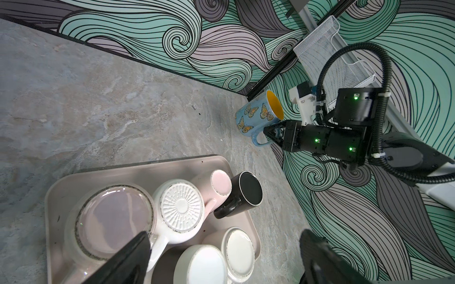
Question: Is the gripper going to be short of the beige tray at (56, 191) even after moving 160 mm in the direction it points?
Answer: Nope

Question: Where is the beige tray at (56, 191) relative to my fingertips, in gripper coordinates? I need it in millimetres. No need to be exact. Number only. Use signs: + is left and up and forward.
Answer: (245, -73, 124)

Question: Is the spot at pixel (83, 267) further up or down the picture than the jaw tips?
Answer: Down

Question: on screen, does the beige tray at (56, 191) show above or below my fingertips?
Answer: Above

